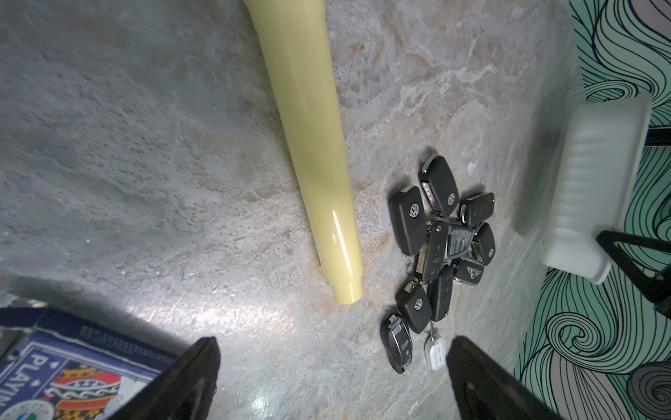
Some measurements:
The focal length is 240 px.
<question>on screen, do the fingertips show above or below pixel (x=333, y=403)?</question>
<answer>above</answer>
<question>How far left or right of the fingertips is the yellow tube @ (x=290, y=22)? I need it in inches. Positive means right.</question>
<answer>-0.7</answer>
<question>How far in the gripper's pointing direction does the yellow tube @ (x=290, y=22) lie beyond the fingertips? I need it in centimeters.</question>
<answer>7.3</answer>
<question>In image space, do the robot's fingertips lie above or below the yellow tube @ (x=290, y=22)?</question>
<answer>below</answer>
